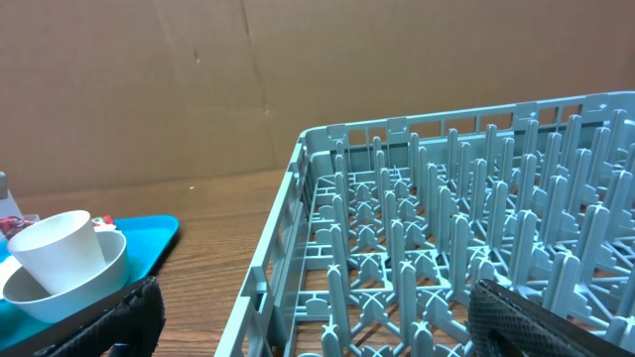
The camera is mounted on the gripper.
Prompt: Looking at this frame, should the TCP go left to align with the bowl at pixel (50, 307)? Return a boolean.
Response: True

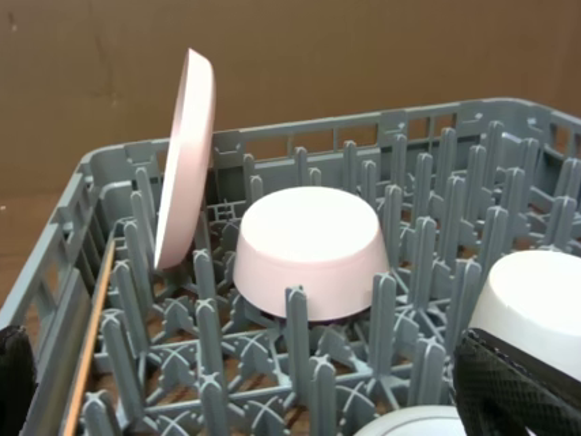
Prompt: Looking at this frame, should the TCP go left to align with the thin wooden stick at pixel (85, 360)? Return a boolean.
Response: True

